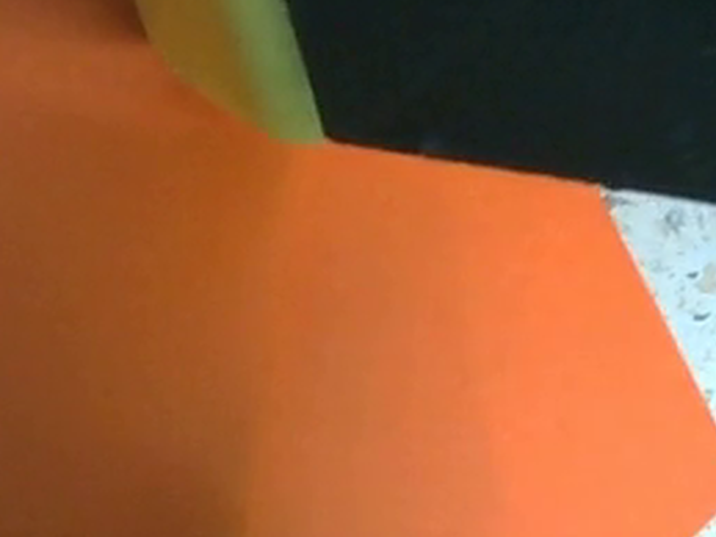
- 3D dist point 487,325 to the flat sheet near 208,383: 3.3 cm
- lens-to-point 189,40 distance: 8.8 cm
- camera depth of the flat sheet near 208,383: 10.9 cm
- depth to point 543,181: 12.5 cm
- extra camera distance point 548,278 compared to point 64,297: 2.2 cm
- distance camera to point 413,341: 11.8 cm
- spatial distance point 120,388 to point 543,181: 5.3 cm
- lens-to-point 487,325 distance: 12.2 cm
